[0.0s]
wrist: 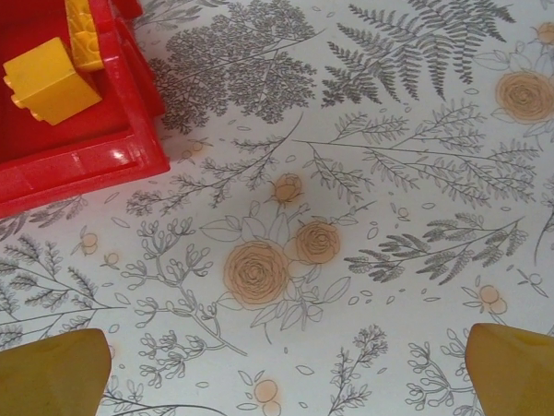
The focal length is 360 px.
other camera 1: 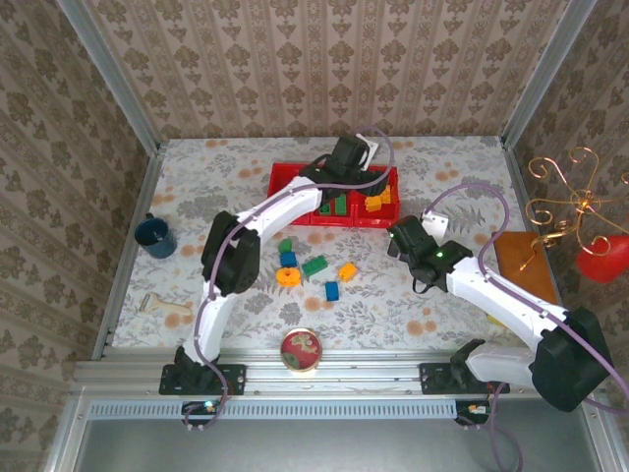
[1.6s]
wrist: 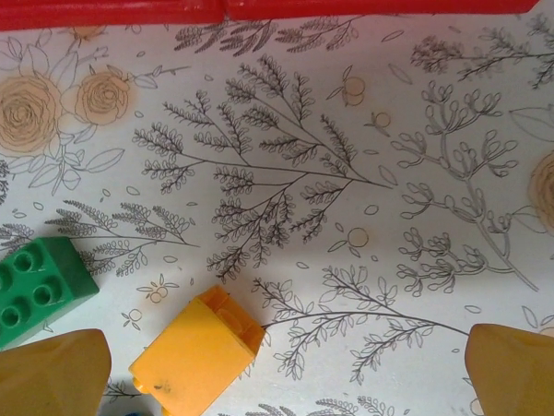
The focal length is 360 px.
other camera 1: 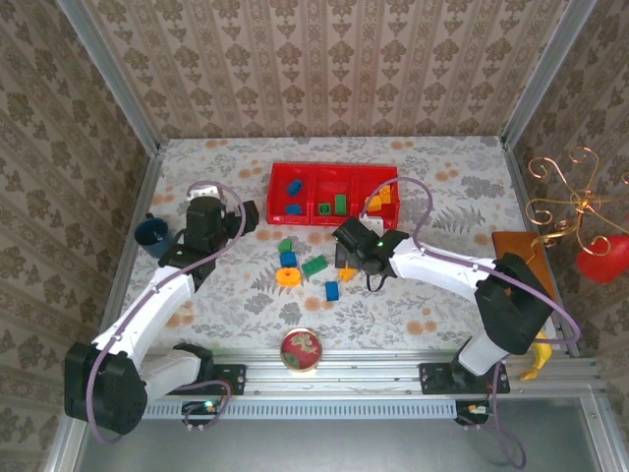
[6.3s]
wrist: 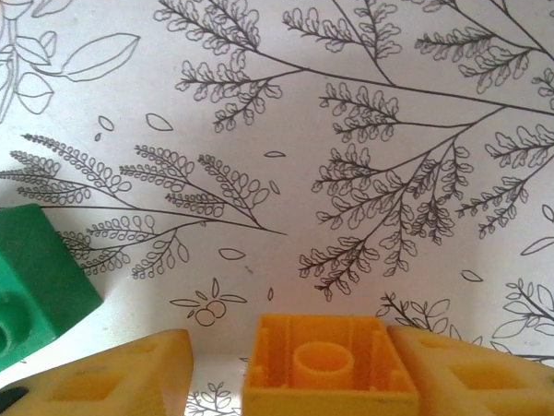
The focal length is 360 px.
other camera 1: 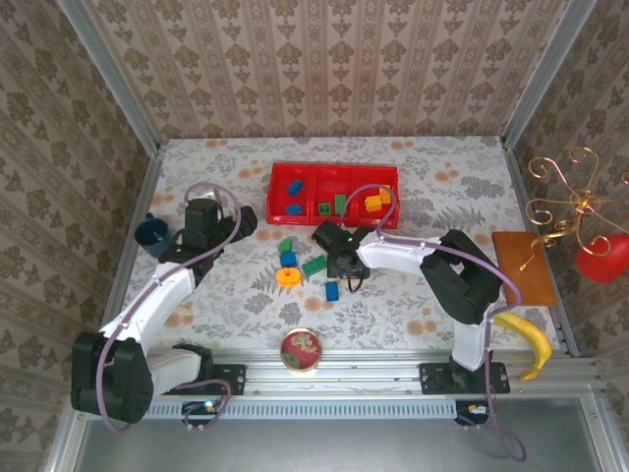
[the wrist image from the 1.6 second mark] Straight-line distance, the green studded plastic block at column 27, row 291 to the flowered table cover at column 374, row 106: seventeen centimetres.
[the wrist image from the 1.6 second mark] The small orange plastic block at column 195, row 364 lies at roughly thirteen centimetres from the camera.
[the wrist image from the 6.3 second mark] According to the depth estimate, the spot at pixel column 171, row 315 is ten centimetres from the camera.
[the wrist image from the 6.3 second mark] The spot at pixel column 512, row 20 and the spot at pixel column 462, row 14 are one centimetre apart.
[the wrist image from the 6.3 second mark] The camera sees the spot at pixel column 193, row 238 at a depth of nine centimetres.
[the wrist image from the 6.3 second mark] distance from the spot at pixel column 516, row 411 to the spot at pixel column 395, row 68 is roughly seven centimetres
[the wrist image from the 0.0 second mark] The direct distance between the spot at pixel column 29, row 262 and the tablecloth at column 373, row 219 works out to twenty-two centimetres.
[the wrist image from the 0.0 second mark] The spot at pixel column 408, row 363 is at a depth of twenty centimetres.
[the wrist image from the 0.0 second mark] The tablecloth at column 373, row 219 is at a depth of twenty-two centimetres.
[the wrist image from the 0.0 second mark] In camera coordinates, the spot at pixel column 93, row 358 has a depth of nine centimetres.
